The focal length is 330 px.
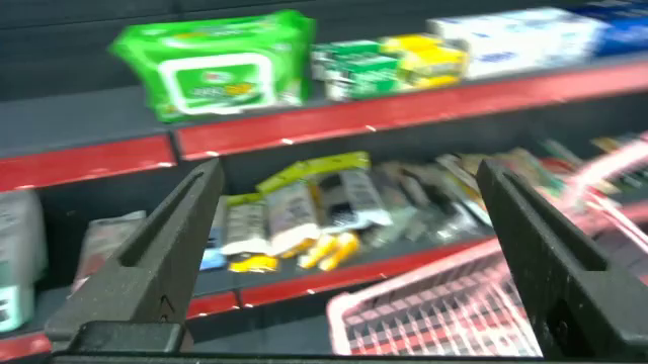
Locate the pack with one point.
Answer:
(219, 62)

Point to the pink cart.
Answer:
[457, 309]

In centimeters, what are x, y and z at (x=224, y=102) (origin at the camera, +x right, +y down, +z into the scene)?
(-11.6, -9.6, 39.9)

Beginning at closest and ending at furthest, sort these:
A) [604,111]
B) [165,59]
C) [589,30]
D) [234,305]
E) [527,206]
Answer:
[527,206] → [165,59] → [589,30] → [234,305] → [604,111]

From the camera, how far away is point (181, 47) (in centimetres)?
35.2

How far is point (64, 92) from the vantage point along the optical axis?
509mm

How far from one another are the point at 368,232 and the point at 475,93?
0.377 metres

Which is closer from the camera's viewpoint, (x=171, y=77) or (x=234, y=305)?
(x=171, y=77)

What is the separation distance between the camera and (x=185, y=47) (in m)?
0.352

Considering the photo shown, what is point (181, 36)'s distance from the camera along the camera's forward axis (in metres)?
0.362

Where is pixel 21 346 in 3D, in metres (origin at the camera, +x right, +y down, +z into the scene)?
(-0.604, 0.328, 0.681)

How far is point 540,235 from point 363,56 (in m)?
0.415

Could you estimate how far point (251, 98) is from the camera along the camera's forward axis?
0.402m

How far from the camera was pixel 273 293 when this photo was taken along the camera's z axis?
729 millimetres

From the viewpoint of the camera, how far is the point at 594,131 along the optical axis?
1036mm

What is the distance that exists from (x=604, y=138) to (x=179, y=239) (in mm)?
1320

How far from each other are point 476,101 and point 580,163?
65.7 centimetres

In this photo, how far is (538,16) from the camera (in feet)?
1.768

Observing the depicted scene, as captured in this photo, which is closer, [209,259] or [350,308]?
[350,308]
